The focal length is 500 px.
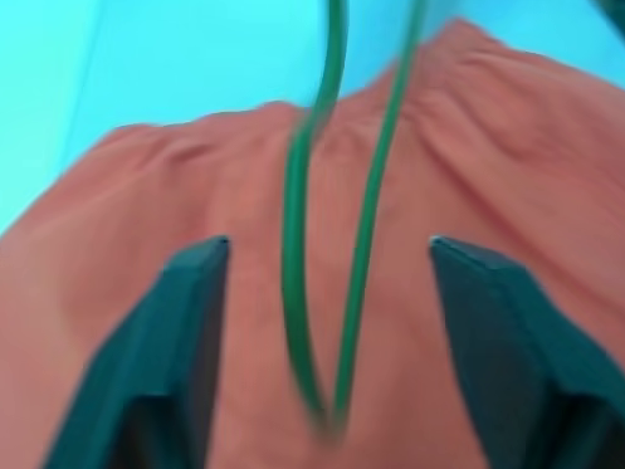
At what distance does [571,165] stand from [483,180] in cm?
4.1

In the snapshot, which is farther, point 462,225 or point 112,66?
point 112,66

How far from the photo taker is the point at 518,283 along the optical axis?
0.259 ft

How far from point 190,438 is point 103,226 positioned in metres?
0.208

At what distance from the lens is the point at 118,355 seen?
0.066 meters

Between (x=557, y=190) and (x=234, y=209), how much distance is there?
15.5cm

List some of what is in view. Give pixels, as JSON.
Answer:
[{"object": "wire", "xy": [292, 216]}]

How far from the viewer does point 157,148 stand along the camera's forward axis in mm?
284

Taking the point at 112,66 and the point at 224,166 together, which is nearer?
the point at 224,166

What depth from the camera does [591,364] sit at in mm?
68

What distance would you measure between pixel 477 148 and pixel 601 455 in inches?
7.87

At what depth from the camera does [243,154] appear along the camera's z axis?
27.8cm

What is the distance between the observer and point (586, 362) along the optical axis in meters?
0.068

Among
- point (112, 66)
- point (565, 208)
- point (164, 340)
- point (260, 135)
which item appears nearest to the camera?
point (164, 340)

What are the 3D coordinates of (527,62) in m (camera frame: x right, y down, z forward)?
(0.117, -0.094, 0.272)

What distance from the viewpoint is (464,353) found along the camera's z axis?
0.090 m

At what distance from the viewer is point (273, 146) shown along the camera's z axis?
274 millimetres

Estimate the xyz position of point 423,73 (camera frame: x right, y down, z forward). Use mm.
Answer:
(64, -94, 288)
